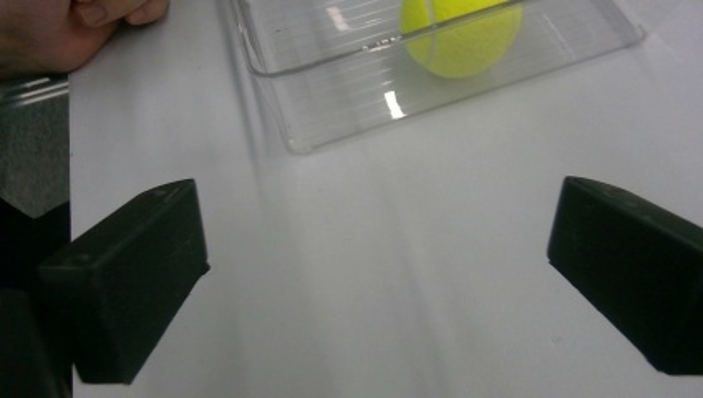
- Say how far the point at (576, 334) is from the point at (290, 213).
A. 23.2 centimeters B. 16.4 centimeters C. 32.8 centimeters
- B
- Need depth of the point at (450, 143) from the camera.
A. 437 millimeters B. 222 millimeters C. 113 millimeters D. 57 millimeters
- B
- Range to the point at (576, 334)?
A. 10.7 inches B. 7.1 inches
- B
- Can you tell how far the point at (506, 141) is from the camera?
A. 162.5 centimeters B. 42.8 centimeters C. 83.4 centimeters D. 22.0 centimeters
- D
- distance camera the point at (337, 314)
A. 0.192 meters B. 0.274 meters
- A
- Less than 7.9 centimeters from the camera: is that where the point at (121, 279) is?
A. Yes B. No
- A
